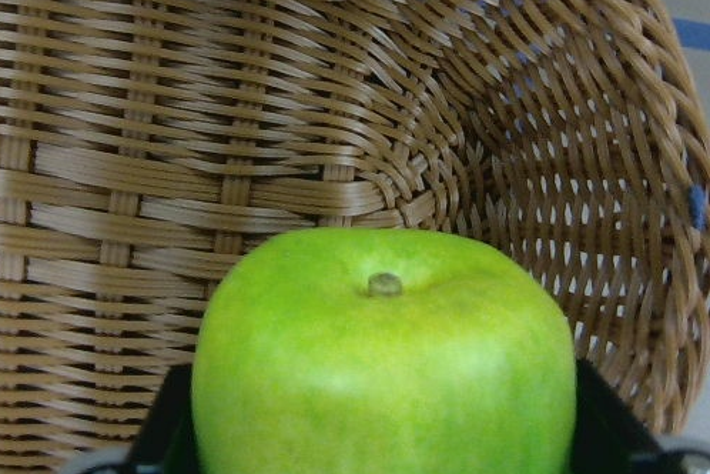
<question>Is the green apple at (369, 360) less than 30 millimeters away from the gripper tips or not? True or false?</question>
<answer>false</answer>
